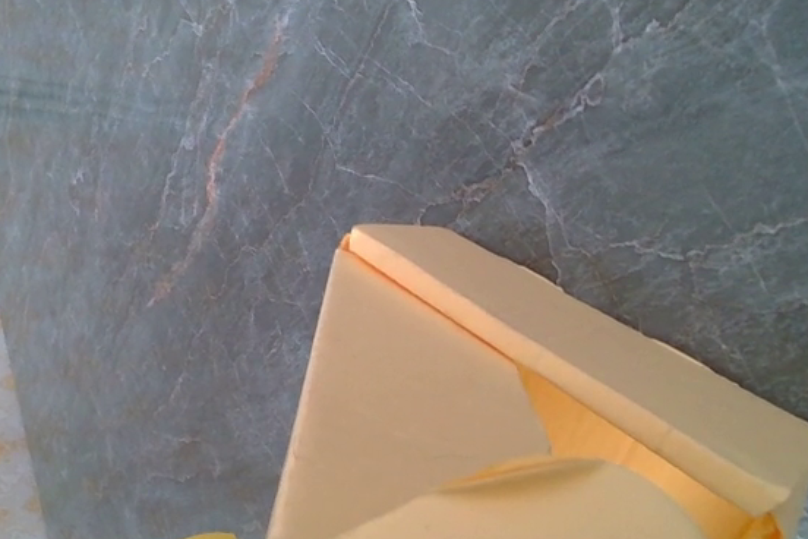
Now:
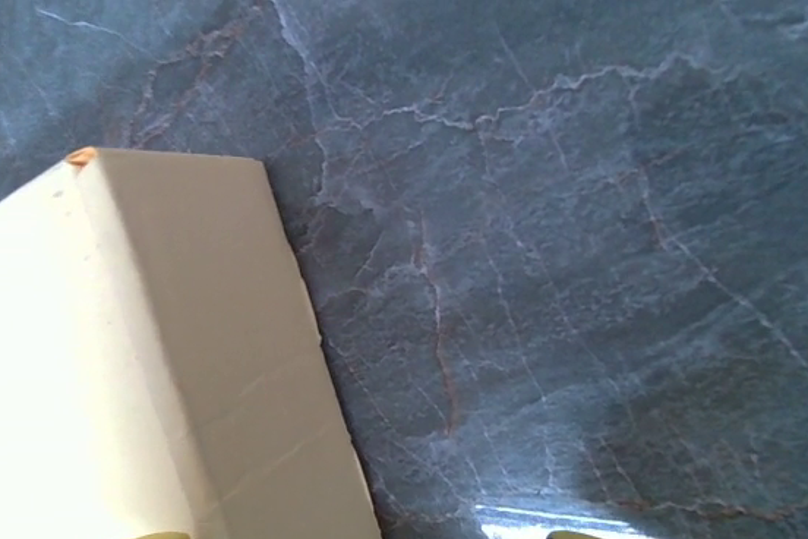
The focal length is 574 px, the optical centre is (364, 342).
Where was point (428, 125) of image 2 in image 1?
[646, 256]
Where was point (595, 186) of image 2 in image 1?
[791, 306]
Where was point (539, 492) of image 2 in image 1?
out of view
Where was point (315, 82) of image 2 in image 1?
[553, 222]
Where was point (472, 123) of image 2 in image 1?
[683, 256]
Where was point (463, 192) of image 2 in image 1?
[675, 306]
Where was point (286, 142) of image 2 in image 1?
[527, 263]
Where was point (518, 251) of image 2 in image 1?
[723, 352]
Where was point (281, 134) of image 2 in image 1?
[523, 257]
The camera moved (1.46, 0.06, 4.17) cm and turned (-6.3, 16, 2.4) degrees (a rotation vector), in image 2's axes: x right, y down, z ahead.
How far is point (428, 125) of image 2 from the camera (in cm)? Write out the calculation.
Same point in image 1: (646, 256)
Lens distortion: small
With the camera's turn undone = (646, 256) rotated by (6.3, -16, -2.4) degrees = (466, 193)
Disparity in y = 193 - 125 = 68 px
Pixels from centre = 193 - 342 = -149 px
Depth = (focal length * move down - pixels from centre * move ahead) / disparity = (574 * 0.06 - (-149) * 4.17) / 68 = (34.44 - (-621.33)) / 68 = 655.77 / 68 = 9.6 cm
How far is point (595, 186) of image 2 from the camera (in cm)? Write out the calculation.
Same point in image 1: (791, 306)
Lens distortion: small
With the camera's turn undone = (791, 306) rotated by (6.3, -16, -2.4) degrees = (581, 239)
Disparity in y = 239 - 186 = 53 px
Pixels from centre = 239 - 342 = -103 px
Depth = (focal length * move down - pixels from centre * move ahead) / disparity = (574 * 0.06 - (-103) * 4.17) / 53 = (34.44 - (-429.51)) / 53 = 463.95 / 53 = 8.8 cm
